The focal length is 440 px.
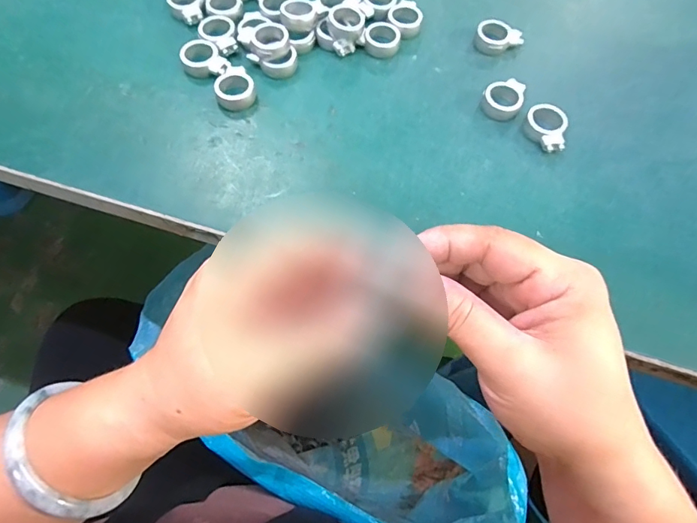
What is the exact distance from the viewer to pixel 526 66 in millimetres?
320

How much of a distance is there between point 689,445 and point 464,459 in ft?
0.812

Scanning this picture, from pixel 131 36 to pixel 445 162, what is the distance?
243mm

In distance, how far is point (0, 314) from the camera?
3.154 ft

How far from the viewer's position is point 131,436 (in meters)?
0.186

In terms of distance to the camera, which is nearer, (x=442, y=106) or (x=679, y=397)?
(x=442, y=106)

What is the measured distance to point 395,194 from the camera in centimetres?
27.0

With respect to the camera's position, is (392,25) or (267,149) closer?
(267,149)

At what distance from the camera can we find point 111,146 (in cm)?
27.6

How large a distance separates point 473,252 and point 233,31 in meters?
0.243

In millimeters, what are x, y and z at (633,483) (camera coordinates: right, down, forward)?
(110, 86, 172)

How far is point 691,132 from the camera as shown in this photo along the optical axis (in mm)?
299

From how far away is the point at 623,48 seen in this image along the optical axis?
1.084 feet

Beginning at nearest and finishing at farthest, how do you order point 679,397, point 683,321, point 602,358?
point 602,358 < point 683,321 < point 679,397

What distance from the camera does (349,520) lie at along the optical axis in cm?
31.9

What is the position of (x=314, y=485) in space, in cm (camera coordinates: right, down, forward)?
(-2.6, 16.9, 33.6)

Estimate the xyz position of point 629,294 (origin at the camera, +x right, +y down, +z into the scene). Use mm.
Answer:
(158, 19, 250)

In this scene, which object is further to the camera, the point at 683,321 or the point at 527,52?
the point at 527,52

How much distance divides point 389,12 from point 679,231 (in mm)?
245

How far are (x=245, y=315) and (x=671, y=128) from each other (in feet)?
1.008

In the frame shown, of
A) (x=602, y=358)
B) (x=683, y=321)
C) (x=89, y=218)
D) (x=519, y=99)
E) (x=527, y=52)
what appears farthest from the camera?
(x=89, y=218)

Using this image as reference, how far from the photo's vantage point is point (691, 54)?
1.085ft

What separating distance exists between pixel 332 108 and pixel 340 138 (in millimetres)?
26
